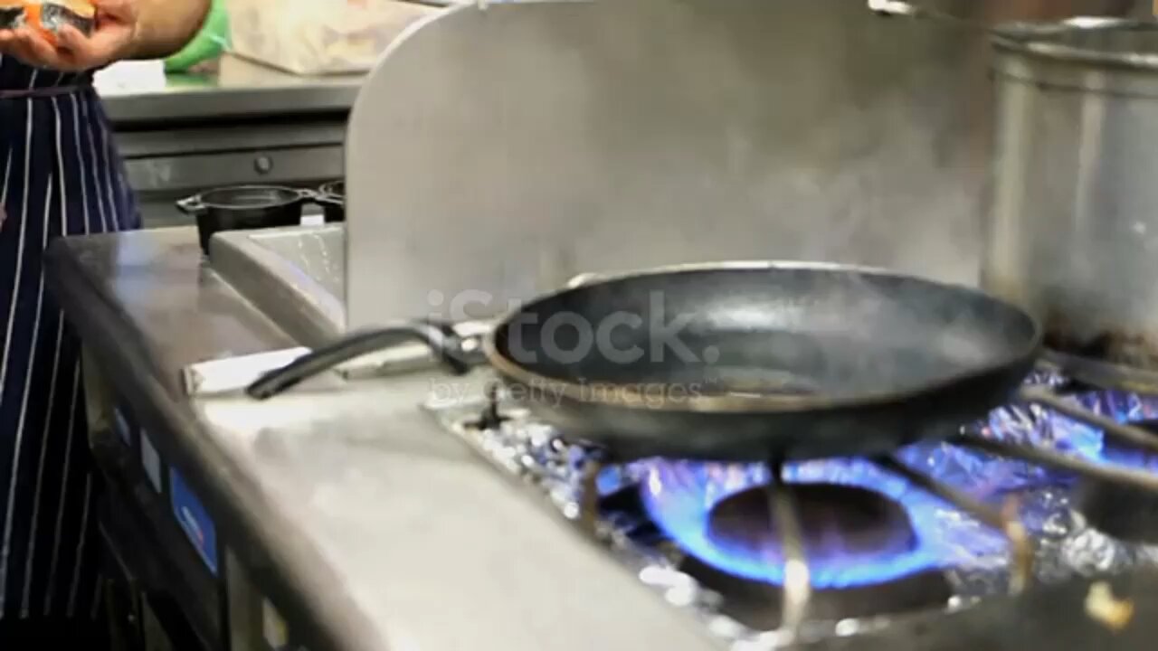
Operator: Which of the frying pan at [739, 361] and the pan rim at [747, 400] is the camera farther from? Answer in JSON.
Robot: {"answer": "frying pan"}
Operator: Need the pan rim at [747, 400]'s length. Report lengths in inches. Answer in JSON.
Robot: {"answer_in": 10.9}
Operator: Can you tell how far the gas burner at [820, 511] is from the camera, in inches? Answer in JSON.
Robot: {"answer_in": 43.5}
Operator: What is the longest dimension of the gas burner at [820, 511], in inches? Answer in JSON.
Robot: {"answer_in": 5.8}
